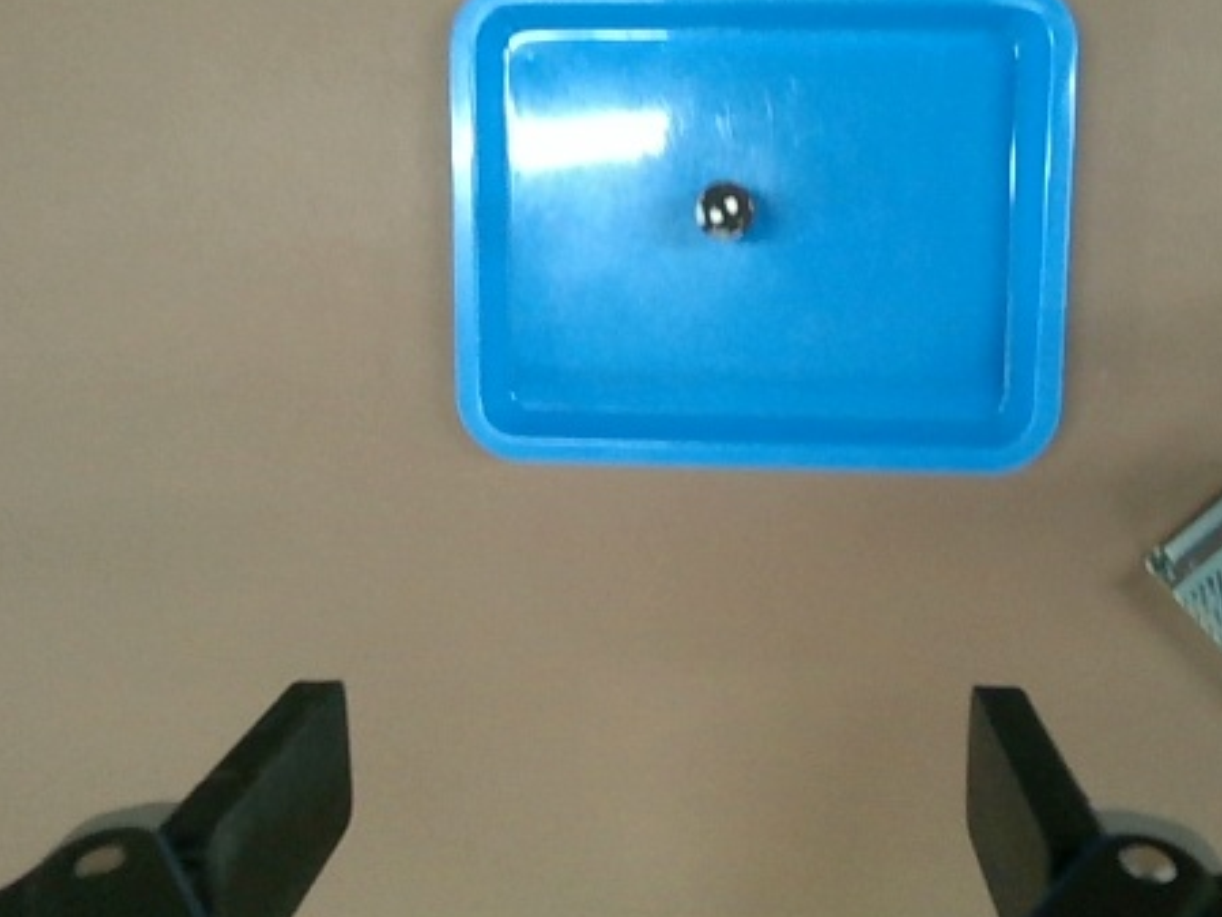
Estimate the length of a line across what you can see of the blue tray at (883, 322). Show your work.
Physical size ≈ 33.4 cm
Edges: (455, 223), (1068, 223)
Size in the image = 1068 - 455 = 613 px
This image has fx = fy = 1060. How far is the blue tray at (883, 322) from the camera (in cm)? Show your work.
Depth = focal length × physical size / size in the image = 1060 × 33.4 / 613 = 57.8 cm
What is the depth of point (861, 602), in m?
0.626
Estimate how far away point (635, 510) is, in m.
0.626
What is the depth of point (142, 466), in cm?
63.8
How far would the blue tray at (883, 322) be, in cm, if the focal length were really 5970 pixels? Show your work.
Depth = focal length × physical size / size in the image = 5970 × 33.4 / 613 = 325.3 cm
